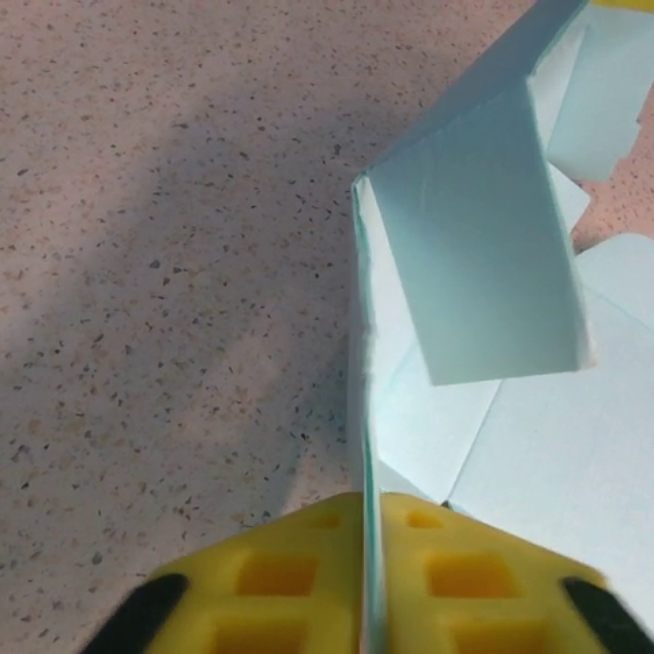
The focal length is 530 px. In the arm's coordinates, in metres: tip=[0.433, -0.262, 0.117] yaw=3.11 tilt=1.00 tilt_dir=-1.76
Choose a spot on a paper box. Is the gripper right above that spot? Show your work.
Paper box: pixel (612, 451)
Spot straight below the gripper: (302, 566)
Gap right in the picture ≈ 0.122 m
Gap up in the picture ≈ 0.045 m
Picture right, in the arm's axes = (cos(yaw), sin(yaw)) = (cos(3.11), sin(3.11)) = (-1.000, 0.032)
Picture up, in the arm's axes = (-sin(yaw), cos(yaw)) = (-0.032, -1.000)
Move = gap right × picture right + gap up × picture up = 0.122 × (-1.000, 0.032) + 0.045 × (-0.032, -1.000) = (-0.123, -0.041) m
New position = tip + move = (0.433, -0.262) + (-0.123, -0.041) = (0.310, -0.303) m
Length of the move = √((-0.123)² + (-0.041)²) = 0.130 m
Lined up (within 0.02 m)? 0.130 ≥ 0.02, so no
